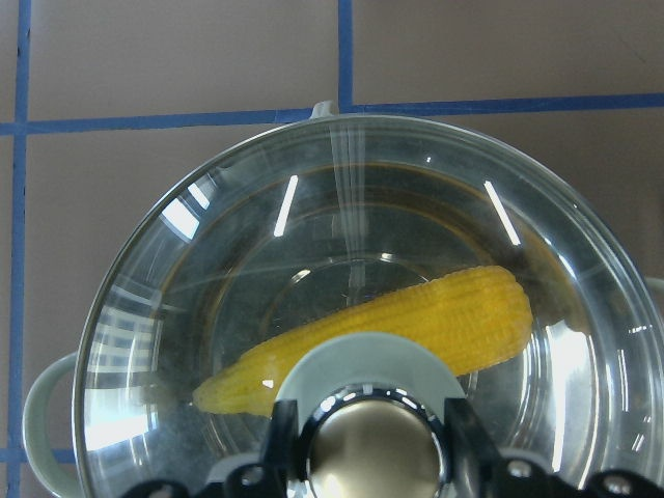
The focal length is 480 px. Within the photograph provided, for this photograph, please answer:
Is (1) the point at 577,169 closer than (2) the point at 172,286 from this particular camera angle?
No

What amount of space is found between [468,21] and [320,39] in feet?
0.347

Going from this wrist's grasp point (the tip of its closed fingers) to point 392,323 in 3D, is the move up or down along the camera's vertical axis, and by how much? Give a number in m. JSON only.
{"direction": "up", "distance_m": 0.021}

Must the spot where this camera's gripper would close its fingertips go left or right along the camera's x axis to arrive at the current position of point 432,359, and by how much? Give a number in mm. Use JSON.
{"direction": "right", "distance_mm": 20}

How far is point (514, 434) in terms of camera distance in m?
0.230

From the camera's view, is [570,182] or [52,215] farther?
[52,215]

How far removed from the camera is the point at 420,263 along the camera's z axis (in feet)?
0.903

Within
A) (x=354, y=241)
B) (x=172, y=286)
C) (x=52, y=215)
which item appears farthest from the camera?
(x=52, y=215)

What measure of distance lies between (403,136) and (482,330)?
10.2 cm

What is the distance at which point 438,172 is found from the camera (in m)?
0.217

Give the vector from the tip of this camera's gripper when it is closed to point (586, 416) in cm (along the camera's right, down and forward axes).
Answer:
(9.6, 1.3, 4.6)

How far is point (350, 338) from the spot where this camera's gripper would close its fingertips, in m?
0.030

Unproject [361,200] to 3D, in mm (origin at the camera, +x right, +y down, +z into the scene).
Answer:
(12, -23, 244)

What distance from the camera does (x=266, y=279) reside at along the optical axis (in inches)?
10.54

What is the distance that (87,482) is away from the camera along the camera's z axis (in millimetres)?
194

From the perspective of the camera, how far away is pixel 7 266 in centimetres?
34.9

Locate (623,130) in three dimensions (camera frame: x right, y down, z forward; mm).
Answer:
(195, -79, 327)

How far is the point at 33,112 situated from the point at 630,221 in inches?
17.06

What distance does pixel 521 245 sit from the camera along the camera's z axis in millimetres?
219

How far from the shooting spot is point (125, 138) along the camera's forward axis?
1.147 feet

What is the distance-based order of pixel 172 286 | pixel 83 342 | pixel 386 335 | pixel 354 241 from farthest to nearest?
pixel 354 241 > pixel 172 286 > pixel 83 342 > pixel 386 335

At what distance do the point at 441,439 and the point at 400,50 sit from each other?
283 mm

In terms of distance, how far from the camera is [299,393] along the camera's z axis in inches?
6.02

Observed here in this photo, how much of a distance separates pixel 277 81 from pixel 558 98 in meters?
0.197

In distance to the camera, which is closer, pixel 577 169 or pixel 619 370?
pixel 619 370

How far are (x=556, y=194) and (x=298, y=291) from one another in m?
0.151

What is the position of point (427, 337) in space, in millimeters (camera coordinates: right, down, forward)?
(44, 45, 235)
